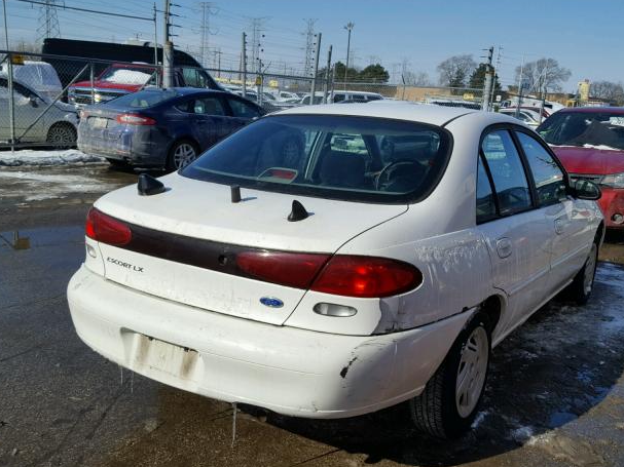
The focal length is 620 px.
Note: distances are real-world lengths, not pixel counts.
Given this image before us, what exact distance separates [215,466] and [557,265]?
2.55 m

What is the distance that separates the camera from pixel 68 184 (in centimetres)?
936

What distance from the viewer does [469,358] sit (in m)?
2.98

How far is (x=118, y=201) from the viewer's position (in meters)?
2.94

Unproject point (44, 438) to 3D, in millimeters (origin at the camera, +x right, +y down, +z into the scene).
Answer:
(-1203, 926, 2816)

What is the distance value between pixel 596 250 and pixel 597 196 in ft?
3.32

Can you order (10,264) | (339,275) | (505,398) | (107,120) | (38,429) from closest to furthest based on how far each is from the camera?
1. (339,275)
2. (38,429)
3. (505,398)
4. (10,264)
5. (107,120)

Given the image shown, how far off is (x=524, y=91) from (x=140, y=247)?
28874mm

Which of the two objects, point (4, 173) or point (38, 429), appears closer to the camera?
point (38, 429)

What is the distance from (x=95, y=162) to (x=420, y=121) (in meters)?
9.67

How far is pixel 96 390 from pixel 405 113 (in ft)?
7.29

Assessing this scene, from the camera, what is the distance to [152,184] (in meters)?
3.02

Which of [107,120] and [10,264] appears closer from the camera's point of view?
[10,264]

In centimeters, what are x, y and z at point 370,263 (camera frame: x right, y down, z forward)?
(22, 11, 237)

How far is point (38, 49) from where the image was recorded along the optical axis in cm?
2673

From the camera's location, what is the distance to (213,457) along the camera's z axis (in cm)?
275

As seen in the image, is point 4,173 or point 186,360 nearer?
point 186,360

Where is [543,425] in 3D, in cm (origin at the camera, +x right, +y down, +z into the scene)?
(117, 97, 316)

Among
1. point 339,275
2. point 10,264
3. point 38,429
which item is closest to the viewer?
point 339,275

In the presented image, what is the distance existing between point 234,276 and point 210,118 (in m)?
8.42

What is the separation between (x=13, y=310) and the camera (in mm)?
4287

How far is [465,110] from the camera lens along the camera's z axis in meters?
3.58

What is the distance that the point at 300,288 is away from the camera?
237cm
